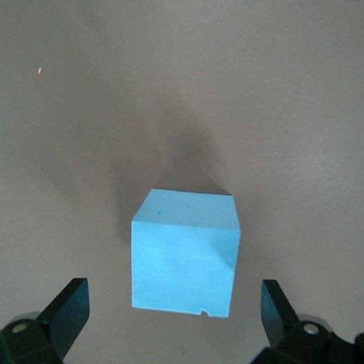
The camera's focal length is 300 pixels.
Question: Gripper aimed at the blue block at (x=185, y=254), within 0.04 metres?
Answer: Yes.

